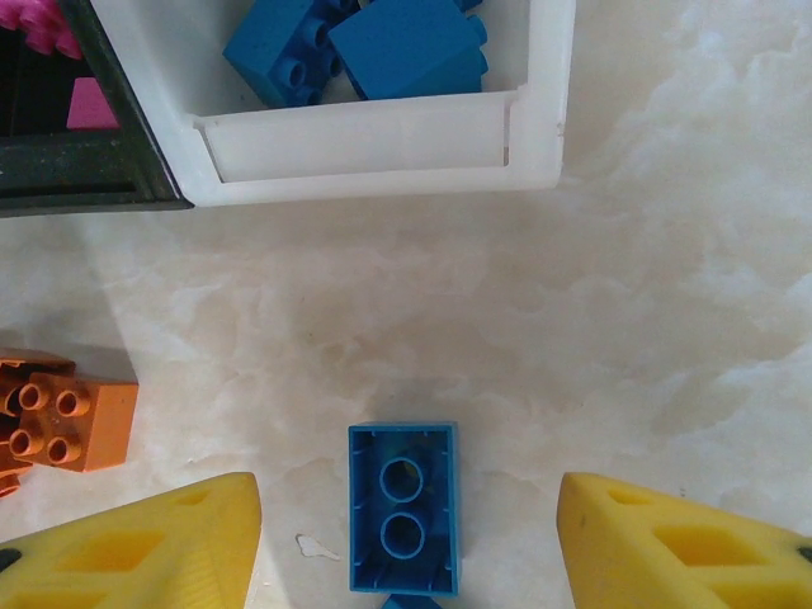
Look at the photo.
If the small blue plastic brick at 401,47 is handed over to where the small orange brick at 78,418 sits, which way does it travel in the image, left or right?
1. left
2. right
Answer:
1.
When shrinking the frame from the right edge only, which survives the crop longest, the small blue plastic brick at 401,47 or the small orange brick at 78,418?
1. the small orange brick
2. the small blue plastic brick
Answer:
1.
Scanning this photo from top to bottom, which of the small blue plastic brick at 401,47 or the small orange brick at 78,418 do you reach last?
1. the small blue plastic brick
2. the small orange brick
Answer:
2.
